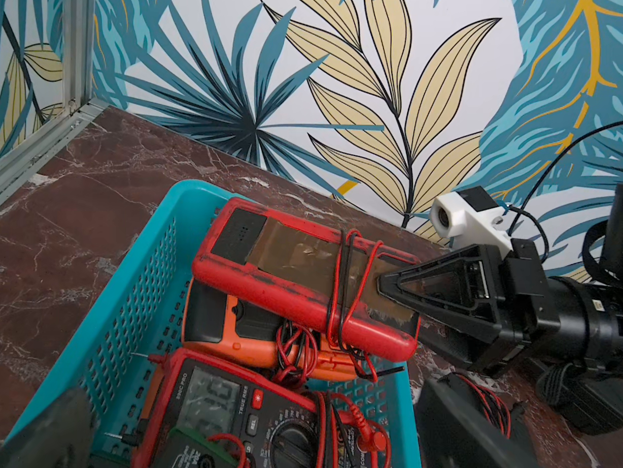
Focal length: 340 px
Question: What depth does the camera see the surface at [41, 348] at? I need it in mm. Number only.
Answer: 282

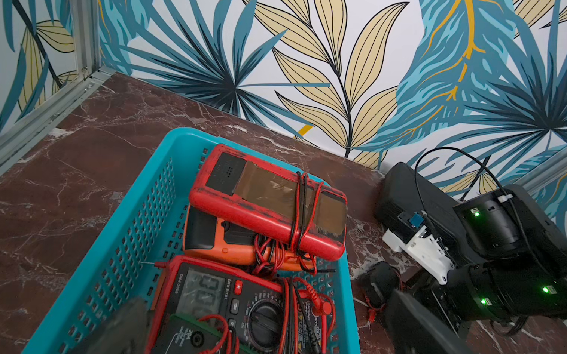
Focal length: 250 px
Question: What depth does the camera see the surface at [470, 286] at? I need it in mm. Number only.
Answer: 331

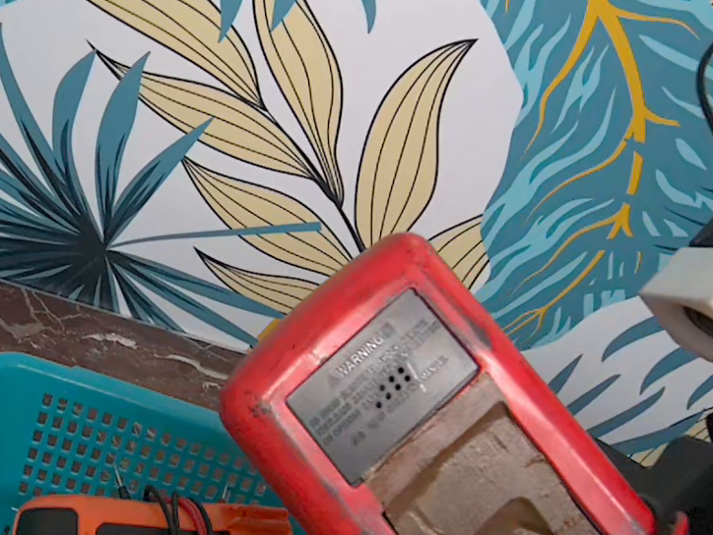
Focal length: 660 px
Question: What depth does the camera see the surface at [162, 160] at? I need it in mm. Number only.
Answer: 626

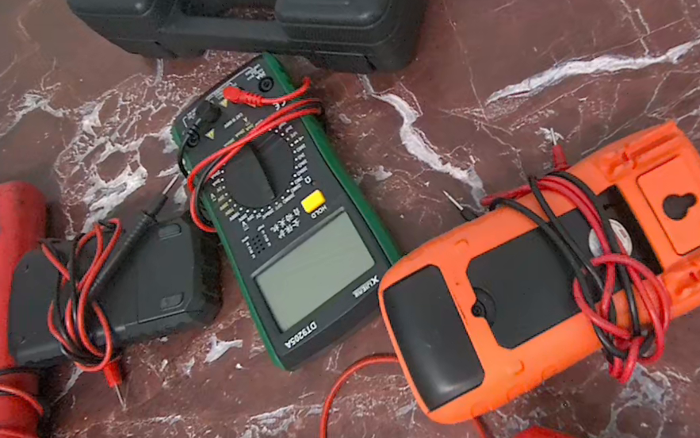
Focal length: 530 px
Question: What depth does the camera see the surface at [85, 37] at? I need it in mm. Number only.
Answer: 472

